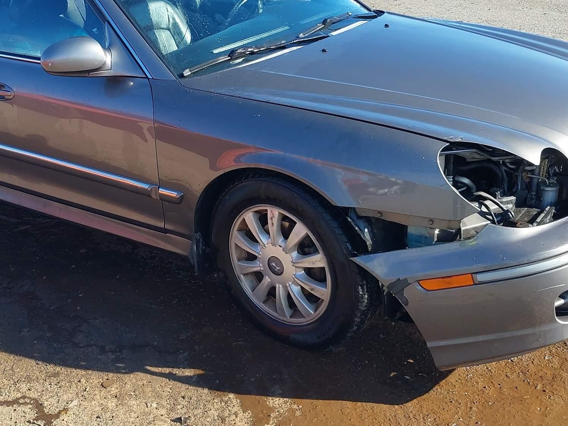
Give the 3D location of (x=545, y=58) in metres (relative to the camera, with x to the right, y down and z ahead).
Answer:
(1.22, -0.73, 3.85)

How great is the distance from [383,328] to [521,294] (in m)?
0.91

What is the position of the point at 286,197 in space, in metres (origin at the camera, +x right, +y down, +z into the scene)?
(0.01, -0.06, 3.19)

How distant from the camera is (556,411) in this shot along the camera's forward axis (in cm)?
316

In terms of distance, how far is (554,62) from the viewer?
3.81 m

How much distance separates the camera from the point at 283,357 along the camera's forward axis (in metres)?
3.49

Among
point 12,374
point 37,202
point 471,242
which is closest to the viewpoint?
point 471,242

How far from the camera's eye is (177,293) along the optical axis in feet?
13.2

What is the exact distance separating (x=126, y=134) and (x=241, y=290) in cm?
88

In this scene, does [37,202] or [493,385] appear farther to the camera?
[37,202]

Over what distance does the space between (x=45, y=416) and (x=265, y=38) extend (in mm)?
1989

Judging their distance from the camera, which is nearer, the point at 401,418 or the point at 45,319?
the point at 401,418

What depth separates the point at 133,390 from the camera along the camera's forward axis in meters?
3.33

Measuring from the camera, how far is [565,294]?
2.97 m

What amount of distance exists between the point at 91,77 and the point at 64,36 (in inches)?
13.4

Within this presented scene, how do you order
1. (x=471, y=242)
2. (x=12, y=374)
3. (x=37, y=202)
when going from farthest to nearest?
(x=37, y=202) > (x=12, y=374) > (x=471, y=242)

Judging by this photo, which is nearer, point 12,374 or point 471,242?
point 471,242

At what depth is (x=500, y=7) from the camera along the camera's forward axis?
10.5 m

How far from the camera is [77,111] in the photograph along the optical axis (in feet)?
12.2

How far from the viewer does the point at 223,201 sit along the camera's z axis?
3432 mm

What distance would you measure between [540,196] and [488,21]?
7.01 meters

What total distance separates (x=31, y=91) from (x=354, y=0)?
191 centimetres

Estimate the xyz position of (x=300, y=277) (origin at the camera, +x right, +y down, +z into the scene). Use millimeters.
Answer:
(65, 261, 3339)
